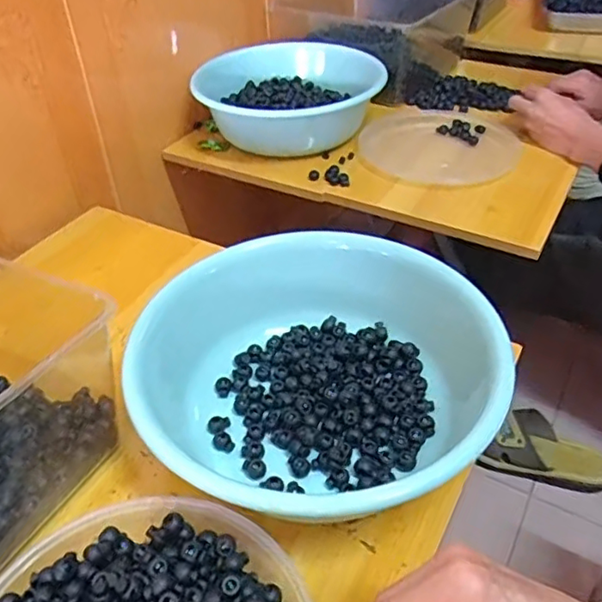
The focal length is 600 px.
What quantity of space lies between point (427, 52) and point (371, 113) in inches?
10.17

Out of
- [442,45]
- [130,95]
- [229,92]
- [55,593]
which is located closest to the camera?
[55,593]

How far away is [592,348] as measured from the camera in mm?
1167

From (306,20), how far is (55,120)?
0.503m

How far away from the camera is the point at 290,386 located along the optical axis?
548 mm

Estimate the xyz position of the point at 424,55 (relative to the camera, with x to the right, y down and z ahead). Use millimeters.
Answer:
(231, -460, 1113)

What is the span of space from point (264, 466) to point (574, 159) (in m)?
0.652

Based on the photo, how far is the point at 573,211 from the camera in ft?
3.377

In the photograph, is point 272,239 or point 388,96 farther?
point 388,96

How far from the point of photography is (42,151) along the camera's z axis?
2.471 ft

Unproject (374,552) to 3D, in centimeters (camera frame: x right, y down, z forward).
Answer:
(5.4, 18.5, 44.3)

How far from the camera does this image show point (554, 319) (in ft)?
3.794

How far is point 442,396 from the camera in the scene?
21.49 inches

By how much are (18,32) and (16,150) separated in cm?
13.7

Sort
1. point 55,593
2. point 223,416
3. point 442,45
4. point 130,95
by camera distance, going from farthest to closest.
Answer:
1. point 442,45
2. point 130,95
3. point 223,416
4. point 55,593

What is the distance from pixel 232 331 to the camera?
0.584 metres

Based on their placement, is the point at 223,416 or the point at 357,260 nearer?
the point at 223,416

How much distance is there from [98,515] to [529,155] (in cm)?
77.4

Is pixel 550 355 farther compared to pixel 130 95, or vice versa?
pixel 550 355

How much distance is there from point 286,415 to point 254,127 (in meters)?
0.492

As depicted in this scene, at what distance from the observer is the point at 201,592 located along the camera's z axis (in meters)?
0.388

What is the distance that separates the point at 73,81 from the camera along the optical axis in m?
0.765

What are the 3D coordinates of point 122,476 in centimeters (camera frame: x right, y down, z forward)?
(-15.1, 14.8, 50.2)
